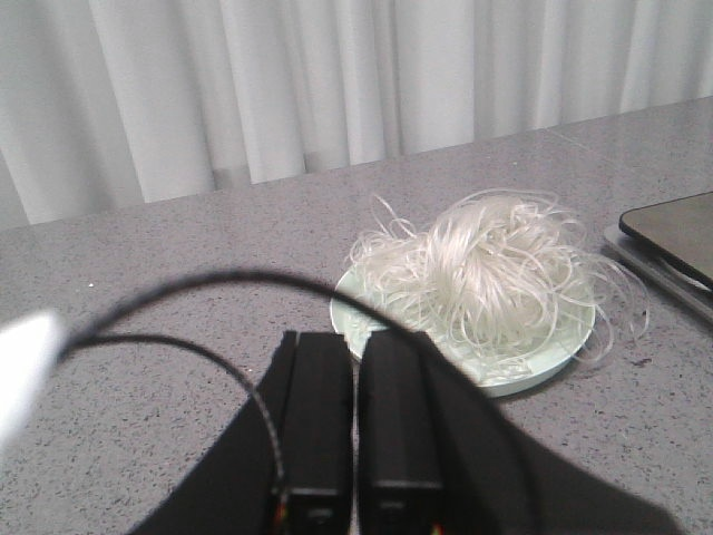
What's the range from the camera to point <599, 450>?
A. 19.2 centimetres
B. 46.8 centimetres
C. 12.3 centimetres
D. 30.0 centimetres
D.
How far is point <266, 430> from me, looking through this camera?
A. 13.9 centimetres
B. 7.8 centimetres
B.
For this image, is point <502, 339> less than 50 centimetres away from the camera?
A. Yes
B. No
A.
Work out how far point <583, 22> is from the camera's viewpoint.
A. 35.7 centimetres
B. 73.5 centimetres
B.
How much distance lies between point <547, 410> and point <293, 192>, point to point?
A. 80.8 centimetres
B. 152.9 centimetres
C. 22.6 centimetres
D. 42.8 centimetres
D.
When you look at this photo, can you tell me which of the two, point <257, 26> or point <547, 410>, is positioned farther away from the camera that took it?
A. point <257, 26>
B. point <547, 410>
A.
